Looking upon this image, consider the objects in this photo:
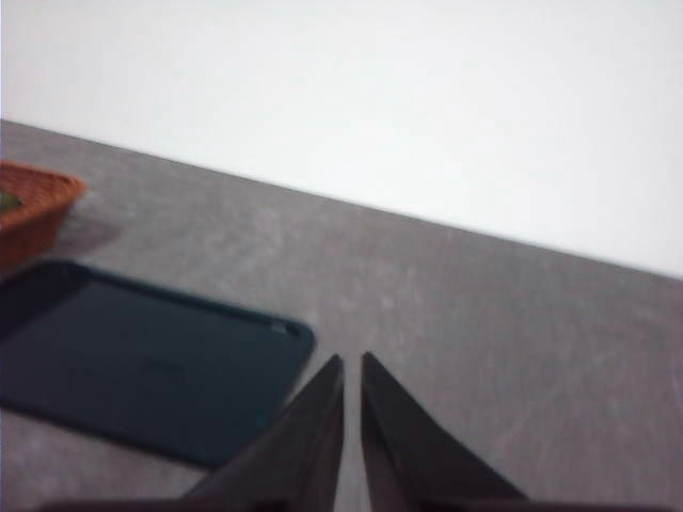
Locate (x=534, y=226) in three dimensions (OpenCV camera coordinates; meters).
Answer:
(0.270, -0.041, 0.709)

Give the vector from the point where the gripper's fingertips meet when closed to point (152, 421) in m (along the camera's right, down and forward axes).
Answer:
(-0.127, 0.077, 0.185)

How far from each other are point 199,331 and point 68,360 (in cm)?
9.4

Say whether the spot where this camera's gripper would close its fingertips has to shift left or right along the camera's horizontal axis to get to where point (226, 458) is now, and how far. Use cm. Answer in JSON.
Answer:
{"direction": "left", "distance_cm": 7.6}

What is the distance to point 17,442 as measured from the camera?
0.282m

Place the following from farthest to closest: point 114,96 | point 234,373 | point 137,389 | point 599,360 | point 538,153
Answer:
point 114,96 → point 538,153 → point 599,360 → point 234,373 → point 137,389

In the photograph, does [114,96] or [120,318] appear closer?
[120,318]

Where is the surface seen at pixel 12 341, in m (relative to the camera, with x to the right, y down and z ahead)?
(-0.246, 0.064, 0.351)

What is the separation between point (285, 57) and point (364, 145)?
0.167 metres

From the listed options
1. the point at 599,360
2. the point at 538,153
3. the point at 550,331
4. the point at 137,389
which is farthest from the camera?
the point at 538,153

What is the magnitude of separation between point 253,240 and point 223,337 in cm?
19.9

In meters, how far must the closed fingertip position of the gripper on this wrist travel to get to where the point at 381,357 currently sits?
0.300

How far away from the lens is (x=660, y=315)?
58.3 cm

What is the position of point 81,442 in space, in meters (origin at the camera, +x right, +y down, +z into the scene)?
(-0.162, 0.113, 0.291)

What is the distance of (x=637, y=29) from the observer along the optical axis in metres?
0.585

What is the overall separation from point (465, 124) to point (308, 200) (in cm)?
25.3

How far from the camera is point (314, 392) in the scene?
10.0 centimetres

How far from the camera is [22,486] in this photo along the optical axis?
10.16 inches

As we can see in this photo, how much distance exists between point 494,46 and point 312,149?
0.290 m

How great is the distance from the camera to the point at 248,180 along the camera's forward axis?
0.764 metres

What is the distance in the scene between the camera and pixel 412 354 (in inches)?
16.87

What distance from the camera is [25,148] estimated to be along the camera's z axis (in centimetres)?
71.8

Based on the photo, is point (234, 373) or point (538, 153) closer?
point (234, 373)

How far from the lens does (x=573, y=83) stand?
62.4cm

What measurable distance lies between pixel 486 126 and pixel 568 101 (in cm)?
10.6

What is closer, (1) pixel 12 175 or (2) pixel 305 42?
(1) pixel 12 175

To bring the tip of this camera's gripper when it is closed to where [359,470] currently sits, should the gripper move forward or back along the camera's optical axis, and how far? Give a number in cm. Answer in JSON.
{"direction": "forward", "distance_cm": 18.4}
